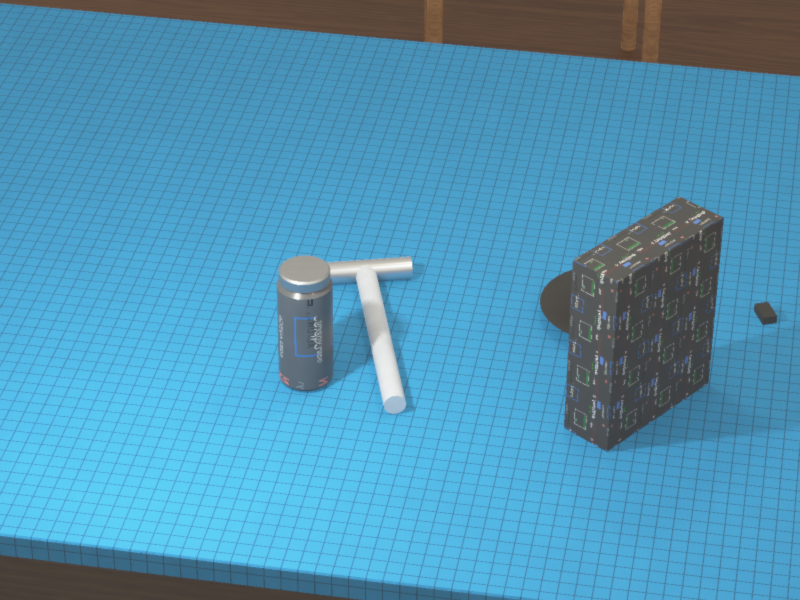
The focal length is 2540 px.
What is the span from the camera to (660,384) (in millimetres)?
2778

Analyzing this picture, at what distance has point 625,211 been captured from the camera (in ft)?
10.356

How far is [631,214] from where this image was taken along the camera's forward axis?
10.337 ft

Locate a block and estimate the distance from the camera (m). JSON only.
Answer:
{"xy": [765, 313], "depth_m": 2.956}

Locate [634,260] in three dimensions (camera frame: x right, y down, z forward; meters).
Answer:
(0.246, -0.041, 2.661)

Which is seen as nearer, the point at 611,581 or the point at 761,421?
the point at 611,581

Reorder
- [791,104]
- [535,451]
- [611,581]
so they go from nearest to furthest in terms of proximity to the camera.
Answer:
[611,581], [535,451], [791,104]

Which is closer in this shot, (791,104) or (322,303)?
(322,303)

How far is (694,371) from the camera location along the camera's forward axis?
2823 millimetres

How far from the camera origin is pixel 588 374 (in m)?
2.721

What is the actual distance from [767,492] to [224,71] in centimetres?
110.2

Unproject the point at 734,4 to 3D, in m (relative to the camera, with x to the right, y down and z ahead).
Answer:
(0.664, -0.587, 5.046)

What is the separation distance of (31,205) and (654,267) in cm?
88.0

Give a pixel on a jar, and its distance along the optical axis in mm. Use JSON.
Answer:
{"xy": [305, 323], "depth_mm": 2782}

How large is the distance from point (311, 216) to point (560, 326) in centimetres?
39.2

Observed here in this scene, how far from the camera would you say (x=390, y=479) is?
2.712 meters

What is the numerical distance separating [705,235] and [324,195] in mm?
630

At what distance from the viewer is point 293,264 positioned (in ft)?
9.138

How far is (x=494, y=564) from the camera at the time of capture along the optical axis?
2.597 m
